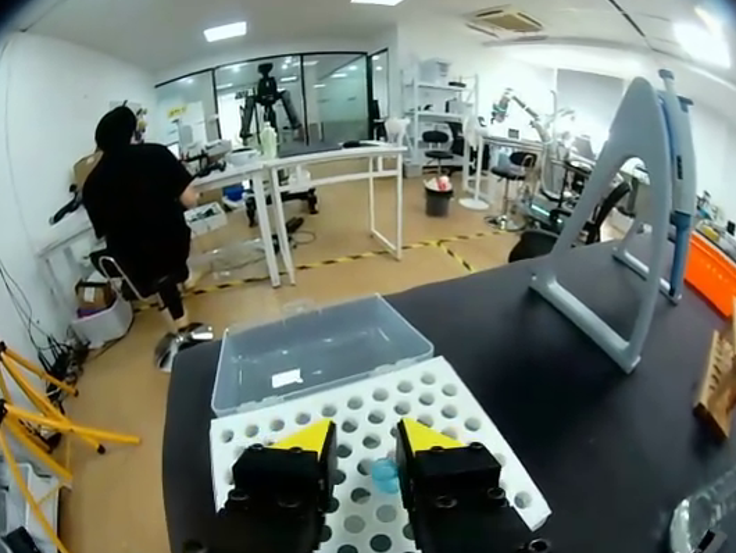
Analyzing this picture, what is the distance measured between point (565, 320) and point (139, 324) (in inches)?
82.06

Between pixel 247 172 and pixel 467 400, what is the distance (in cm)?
147.9

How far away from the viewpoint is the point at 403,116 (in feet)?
13.855

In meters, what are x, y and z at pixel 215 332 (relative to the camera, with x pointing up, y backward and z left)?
(-0.284, -1.409, 0.814)

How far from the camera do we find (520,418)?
181 mm

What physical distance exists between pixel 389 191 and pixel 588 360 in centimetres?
333.9

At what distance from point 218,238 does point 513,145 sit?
3195mm

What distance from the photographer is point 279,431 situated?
0.381ft

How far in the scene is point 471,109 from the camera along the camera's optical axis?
161.15 inches

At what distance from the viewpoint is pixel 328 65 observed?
14.842ft

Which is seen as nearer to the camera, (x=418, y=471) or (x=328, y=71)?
(x=418, y=471)

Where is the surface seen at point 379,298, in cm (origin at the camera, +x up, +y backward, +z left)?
(-1.8, -24.2, -1.0)

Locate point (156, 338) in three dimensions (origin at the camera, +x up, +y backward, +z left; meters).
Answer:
(-0.322, -1.366, 1.232)

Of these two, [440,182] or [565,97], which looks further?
[565,97]

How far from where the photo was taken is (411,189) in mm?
3416

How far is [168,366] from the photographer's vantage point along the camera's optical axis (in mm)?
1184

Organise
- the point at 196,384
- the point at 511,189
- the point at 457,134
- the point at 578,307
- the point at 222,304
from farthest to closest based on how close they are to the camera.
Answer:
the point at 457,134 > the point at 511,189 > the point at 222,304 > the point at 578,307 > the point at 196,384

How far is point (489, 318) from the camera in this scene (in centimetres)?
28.0

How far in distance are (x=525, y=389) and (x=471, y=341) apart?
0.069m

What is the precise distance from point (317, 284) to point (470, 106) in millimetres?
4194

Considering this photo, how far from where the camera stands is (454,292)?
0.320 metres

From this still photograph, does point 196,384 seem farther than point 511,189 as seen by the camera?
No

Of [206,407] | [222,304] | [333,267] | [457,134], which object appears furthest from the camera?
[457,134]
